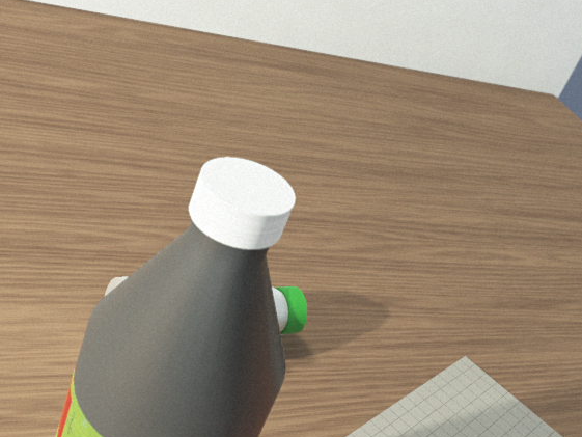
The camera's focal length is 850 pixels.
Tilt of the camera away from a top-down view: 59 deg
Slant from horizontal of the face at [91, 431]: 89 deg
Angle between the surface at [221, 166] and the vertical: 90 deg
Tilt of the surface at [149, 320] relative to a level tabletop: 64 deg
